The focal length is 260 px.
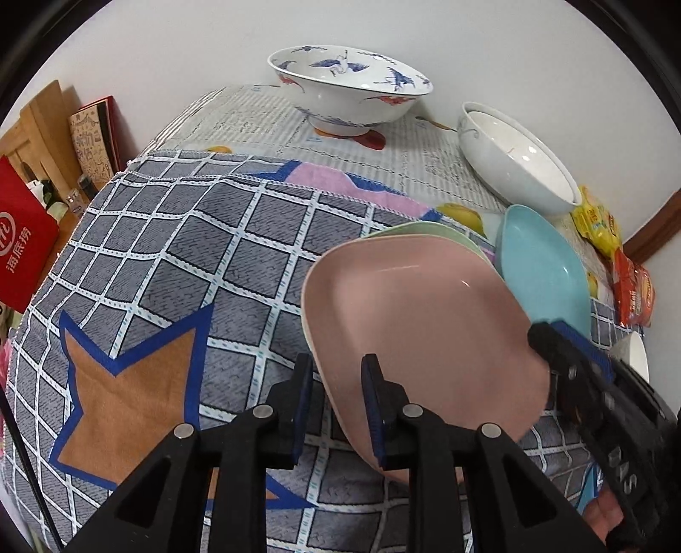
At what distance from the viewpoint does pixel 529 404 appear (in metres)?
0.118

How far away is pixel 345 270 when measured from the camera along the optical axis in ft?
0.505

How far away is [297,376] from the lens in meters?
0.099

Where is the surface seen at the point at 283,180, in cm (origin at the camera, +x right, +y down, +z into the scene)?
(-4.2, -9.2, 19.1)

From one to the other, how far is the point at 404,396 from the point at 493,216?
0.235m

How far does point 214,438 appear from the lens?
0.068 metres

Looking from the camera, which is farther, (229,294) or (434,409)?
(229,294)

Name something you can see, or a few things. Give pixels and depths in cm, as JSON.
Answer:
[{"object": "pink plate", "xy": [417, 323], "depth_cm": 15.1}]

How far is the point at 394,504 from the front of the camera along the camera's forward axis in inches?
4.50

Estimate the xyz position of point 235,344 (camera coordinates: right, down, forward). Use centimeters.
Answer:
(-5.6, 2.7, 13.7)

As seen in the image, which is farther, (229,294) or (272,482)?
(229,294)

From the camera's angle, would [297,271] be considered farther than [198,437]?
Yes

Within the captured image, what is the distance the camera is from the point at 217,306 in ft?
0.487

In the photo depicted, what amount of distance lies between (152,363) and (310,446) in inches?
3.77

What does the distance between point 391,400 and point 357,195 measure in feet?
0.529

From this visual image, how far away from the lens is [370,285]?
0.515ft

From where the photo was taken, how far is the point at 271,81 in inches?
11.61

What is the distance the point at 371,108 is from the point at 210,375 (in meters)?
0.246
